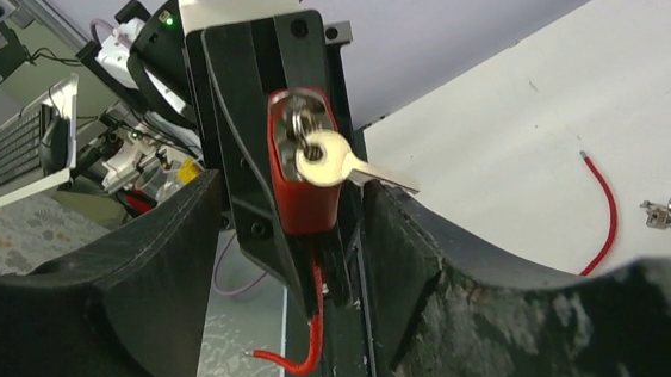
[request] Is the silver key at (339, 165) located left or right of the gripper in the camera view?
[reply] right
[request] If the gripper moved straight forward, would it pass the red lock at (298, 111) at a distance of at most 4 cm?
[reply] yes
